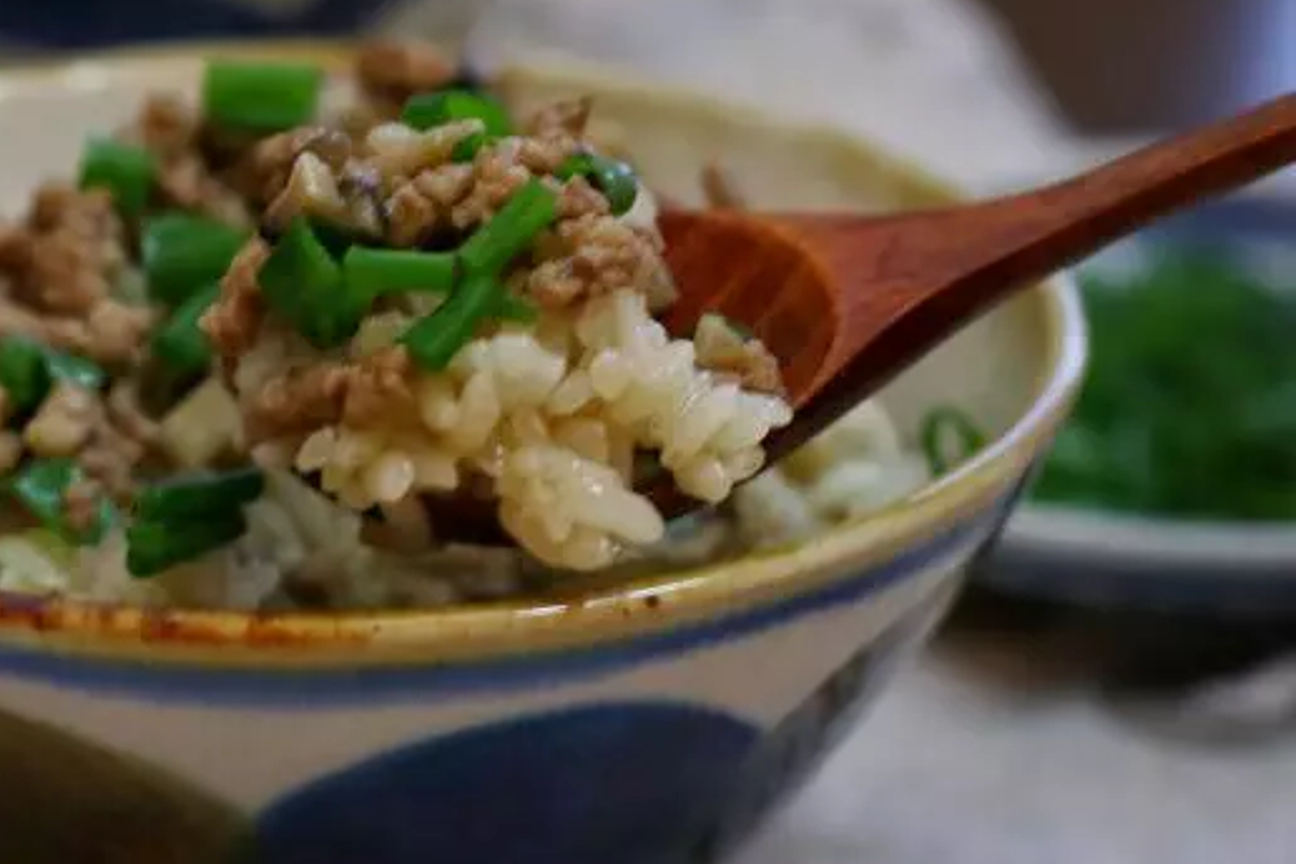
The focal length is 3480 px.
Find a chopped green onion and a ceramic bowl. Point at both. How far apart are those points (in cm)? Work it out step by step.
Chopped green onion: at (199, 493), depth ≈ 28.3 cm
Ceramic bowl: at (287, 724), depth ≈ 25.7 cm
Offset in the image plane ≈ 1.8 cm
Depth offset = 28.3 − 25.7 = 2.6 cm
Straight-line distance = √(offset in the image plane² + depth offset²) = √(1.8² + 2.6²) = 3.2 cm
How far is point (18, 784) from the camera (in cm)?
26.7
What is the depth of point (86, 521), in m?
0.285
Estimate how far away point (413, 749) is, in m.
0.259
